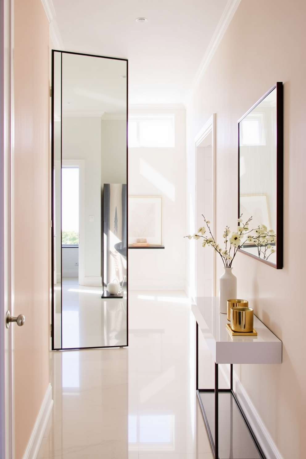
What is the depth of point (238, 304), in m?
2.369
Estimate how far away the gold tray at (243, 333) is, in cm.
211.1
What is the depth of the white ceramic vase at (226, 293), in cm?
263.5
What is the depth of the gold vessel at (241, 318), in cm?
213.1
